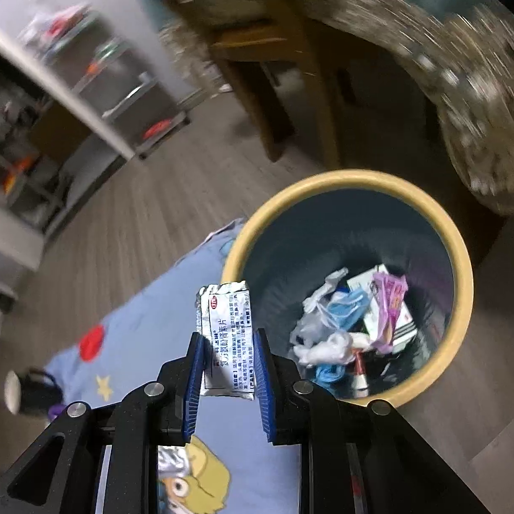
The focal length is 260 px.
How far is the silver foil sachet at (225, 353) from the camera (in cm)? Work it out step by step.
Real size ≈ 5.6 cm
Edges: (222, 283), (228, 396)
Apparent size = √((228 - 222)² + (396 - 283)²) = 113 px
Distance from the camera = focal length · real size / apparent size = 260 · 5.6 / 113 = 12.9 cm
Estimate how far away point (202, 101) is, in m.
1.244
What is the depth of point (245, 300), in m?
0.124
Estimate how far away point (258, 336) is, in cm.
11.2
